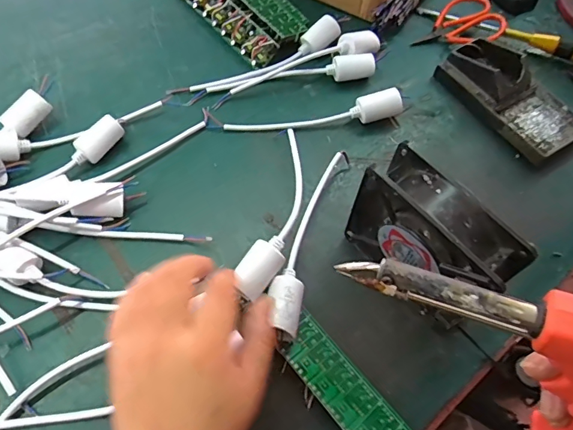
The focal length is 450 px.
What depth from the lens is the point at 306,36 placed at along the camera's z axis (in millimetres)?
508

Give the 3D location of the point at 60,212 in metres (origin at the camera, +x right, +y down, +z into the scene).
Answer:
(-0.196, -0.002, 0.390)

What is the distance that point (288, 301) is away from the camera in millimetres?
347

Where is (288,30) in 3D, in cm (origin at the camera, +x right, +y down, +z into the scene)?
(0.2, -21.4, 50.6)

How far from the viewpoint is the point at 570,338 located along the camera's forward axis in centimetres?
20.9

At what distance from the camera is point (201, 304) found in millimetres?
277

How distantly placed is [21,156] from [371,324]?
36.9 cm

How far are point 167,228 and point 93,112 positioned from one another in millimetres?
166

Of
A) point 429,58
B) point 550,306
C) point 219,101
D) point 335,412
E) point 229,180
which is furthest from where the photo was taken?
point 429,58

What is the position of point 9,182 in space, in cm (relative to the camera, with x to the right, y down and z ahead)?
(-26.5, -3.1, 42.8)

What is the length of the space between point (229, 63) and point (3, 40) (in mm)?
264

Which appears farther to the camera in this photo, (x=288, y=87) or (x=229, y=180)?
(x=288, y=87)

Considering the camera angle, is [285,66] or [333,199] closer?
[333,199]

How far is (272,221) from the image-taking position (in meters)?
0.424

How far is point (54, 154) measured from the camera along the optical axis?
0.446 metres

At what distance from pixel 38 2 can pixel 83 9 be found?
0.054 metres

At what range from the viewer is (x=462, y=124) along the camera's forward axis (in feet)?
1.591

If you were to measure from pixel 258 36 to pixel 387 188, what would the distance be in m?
0.276

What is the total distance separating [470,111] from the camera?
494 millimetres

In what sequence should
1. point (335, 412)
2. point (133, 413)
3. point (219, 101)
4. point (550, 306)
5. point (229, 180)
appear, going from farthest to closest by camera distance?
point (219, 101) → point (229, 180) → point (335, 412) → point (133, 413) → point (550, 306)

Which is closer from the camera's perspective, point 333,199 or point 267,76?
point 333,199

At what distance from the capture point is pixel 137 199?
42.6 centimetres

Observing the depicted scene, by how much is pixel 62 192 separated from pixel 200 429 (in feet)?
0.821
